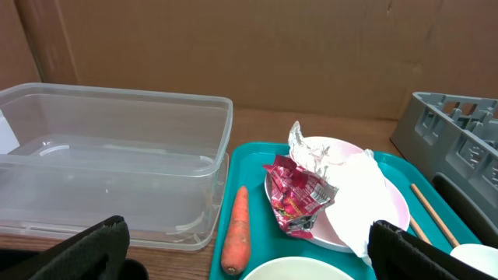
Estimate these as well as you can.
In the wrist camera view, aligning the jaws with the carrot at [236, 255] takes a move of 1.2 centimetres left and 13.1 centimetres down.
Projected onto the approach axis, the distance from the fingertips to the carrot comes to 9.6 centimetres.
To be level with the red snack wrapper, the gripper must still advance 17.0 centimetres.
The red snack wrapper is positioned to the gripper's right.
